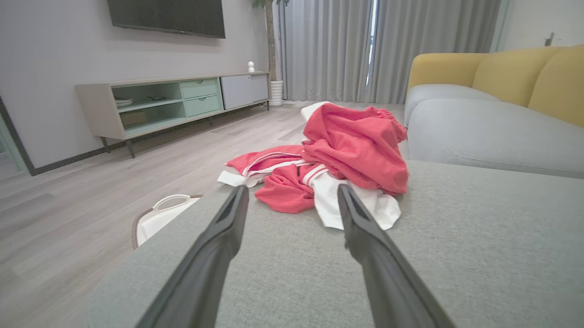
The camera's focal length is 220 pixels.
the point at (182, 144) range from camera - 1.83m.
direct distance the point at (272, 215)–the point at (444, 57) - 2.87m.
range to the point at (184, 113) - 1.90m.
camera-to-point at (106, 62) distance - 1.56m.
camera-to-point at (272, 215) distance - 0.30m.
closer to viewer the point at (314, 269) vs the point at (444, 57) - The point at (314, 269).
